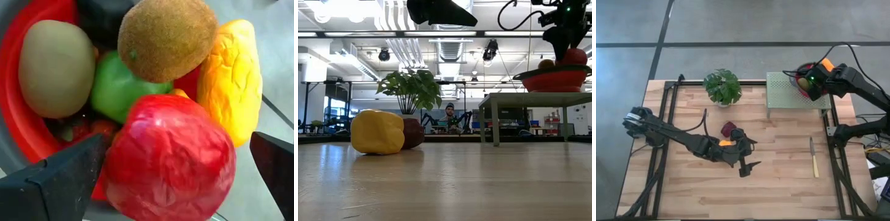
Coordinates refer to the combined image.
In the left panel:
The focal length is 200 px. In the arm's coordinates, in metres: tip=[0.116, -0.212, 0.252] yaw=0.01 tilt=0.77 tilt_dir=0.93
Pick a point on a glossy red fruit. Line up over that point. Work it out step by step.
Glossy red fruit: pixel (171, 156)
Where the gripper would land: (183, 142)
Gap right in the image ≈ -0.014 m
Gap up in the image ≈ -0.007 m
Image right, in the arm's axes = (cos(yaw), sin(yaw)) = (cos(0.01), sin(0.01)) = (1.000, 0.010)
Image up, in the arm's axes = (-sin(yaw), cos(yaw)) = (-0.010, 1.000)
Move = gap right × image right + gap up × image up = -0.014 × (1.000, 0.010) + (-0.007) × (-0.010, 1.000) = (-0.014, -0.007) m
New position = tip + move = (0.116, -0.212) + (-0.014, -0.007) = (0.102, -0.219) m
Distance to move = √((-0.014)² + (-0.007)²) = 0.016 m
Already lined up (within 0.02 m)? 0.016 < 0.02, so yes
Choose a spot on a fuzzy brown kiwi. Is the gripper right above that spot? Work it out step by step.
Fuzzy brown kiwi: pixel (168, 37)
Where the gripper would land: (183, 142)
Gap right in the image ≈ -0.010 m
Gap up in the image ≈ 0.060 m
Image right, in the arm's axes = (cos(yaw), sin(yaw)) = (cos(0.01), sin(0.01)) = (1.000, 0.010)
Image up, in the arm's axes = (-sin(yaw), cos(yaw)) = (-0.010, 1.000)
Move = gap right × image right + gap up × image up = -0.010 × (1.000, 0.010) + 0.060 × (-0.010, 1.000) = (-0.011, 0.060) m
New position = tip + move = (0.116, -0.212) + (-0.011, 0.060) = (0.105, -0.152) m
Distance to move = √((-0.011)² + 0.060²) = 0.061 m
Lined up (within 0.02 m)? 0.061 ≥ 0.02, so no
